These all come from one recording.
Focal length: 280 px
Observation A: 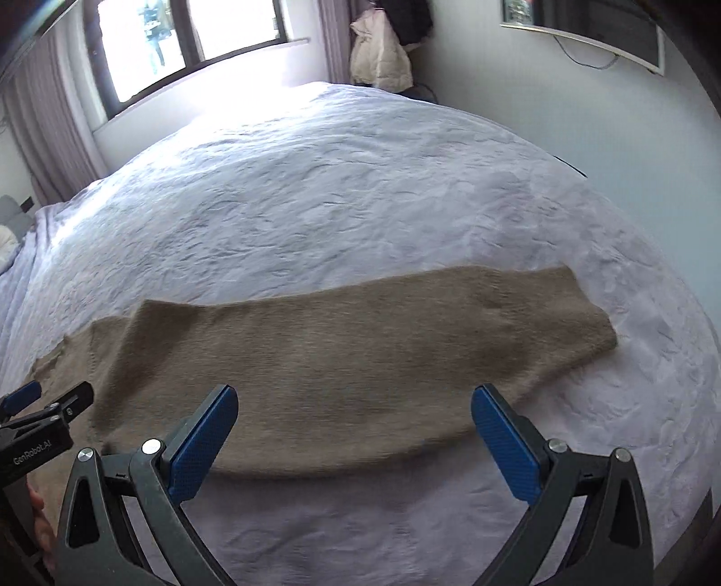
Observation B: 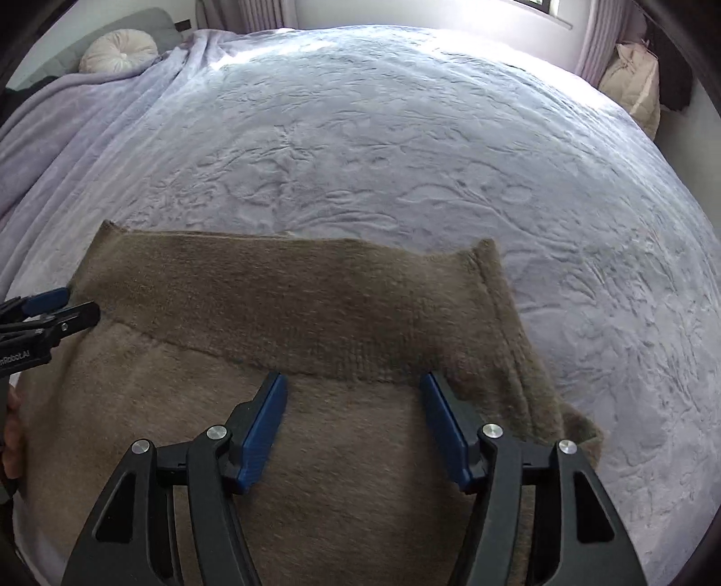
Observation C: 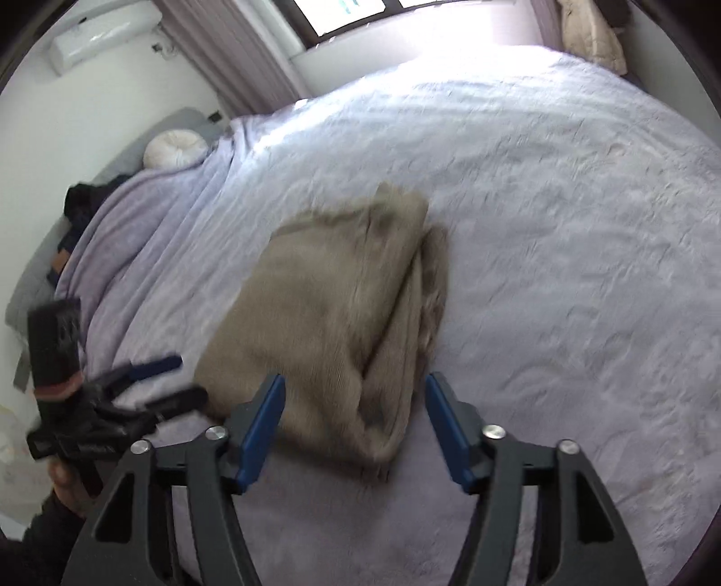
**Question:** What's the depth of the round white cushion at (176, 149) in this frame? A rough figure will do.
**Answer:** around 1.02 m

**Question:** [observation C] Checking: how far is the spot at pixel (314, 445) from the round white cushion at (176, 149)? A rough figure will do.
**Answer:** around 1.51 m

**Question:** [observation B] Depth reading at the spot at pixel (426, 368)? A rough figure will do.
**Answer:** around 0.12 m

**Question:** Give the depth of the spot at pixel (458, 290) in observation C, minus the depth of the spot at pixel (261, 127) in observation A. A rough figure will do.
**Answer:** -0.38 m

